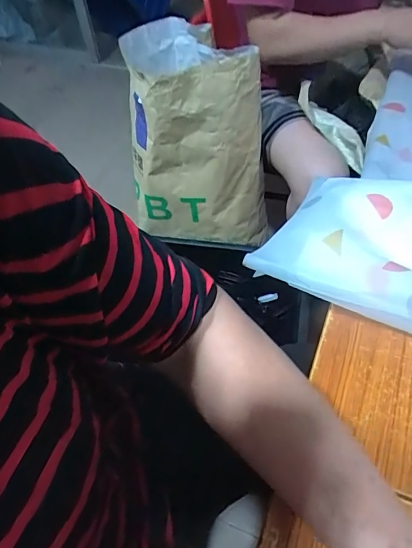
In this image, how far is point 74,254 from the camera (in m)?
0.228

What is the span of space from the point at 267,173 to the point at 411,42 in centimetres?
42.2

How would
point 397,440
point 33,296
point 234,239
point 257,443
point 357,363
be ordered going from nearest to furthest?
point 33,296
point 257,443
point 397,440
point 357,363
point 234,239

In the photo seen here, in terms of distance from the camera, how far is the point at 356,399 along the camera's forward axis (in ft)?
1.182

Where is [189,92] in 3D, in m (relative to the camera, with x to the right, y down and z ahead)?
(-0.027, -0.291, 0.667)

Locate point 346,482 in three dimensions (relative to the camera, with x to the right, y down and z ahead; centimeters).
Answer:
(8.1, 12.1, 24.1)

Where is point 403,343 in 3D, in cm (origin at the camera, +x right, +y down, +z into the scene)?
(18.4, 6.5, 38.9)

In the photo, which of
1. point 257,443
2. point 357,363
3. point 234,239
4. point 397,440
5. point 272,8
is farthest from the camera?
point 234,239

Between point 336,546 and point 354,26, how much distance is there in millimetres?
754

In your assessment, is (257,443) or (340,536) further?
(257,443)

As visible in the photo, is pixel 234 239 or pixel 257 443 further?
pixel 234 239

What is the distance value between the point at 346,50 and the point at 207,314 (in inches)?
24.05

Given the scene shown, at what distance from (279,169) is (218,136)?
0.163m

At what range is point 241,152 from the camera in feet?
2.602

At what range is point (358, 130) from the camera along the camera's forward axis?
28.99 inches

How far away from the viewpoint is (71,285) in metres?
0.229

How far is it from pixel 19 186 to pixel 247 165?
0.627 metres

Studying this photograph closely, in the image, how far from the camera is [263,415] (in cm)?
27.8

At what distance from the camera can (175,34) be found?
929 mm

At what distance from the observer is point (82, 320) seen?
0.792 ft

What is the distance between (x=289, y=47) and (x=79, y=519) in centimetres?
75.8

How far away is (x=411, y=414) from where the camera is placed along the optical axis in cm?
34.7
